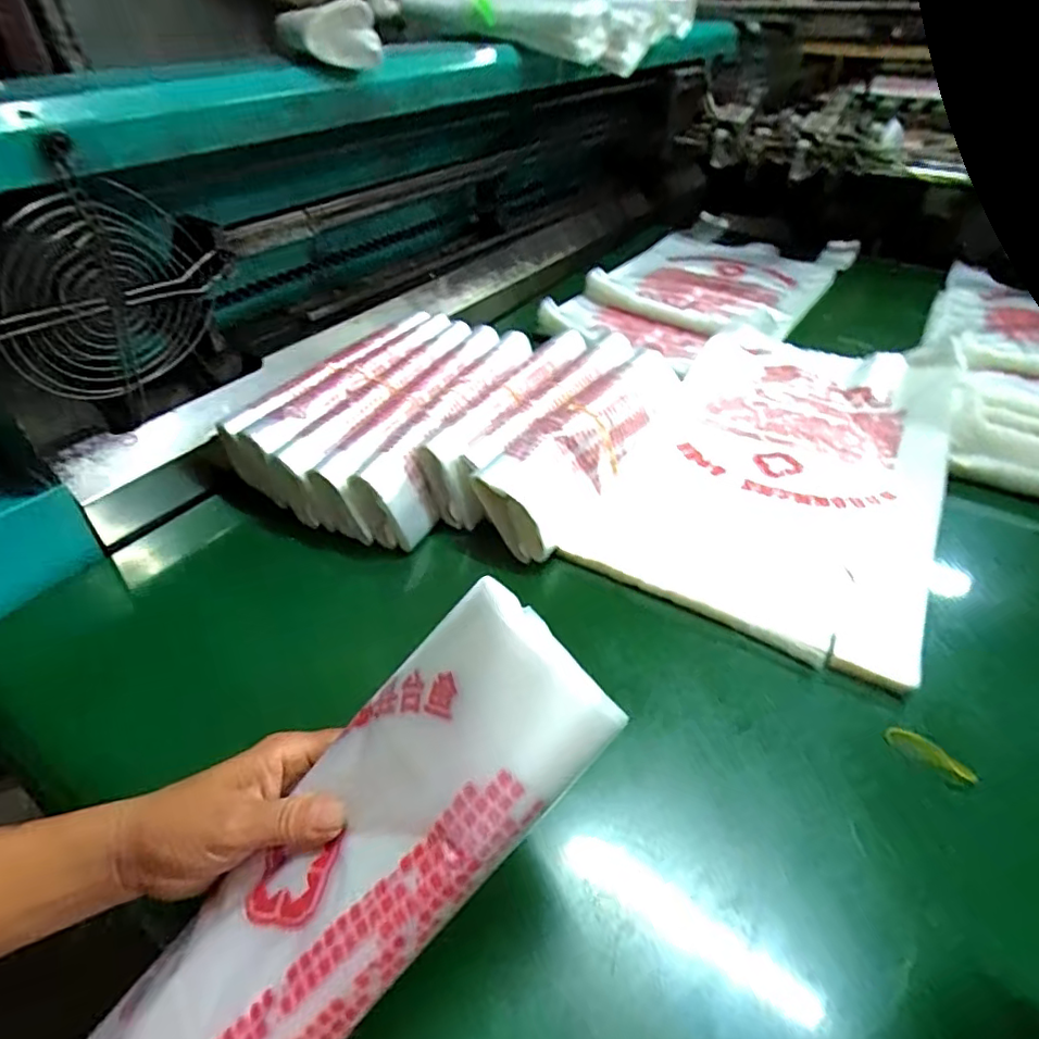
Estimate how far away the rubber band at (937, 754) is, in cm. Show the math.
Endpoints: (886, 729), (978, 783)
Actual span ≈ 7.3 cm
Apparent span = √((978 − 886)² + (783 − 729)²) = 107 px
Focal length ≈ 620 px
Distance from the camera = focal length × actual span / apparent span = 620 × 7.3 / 107 = 42.3 cm
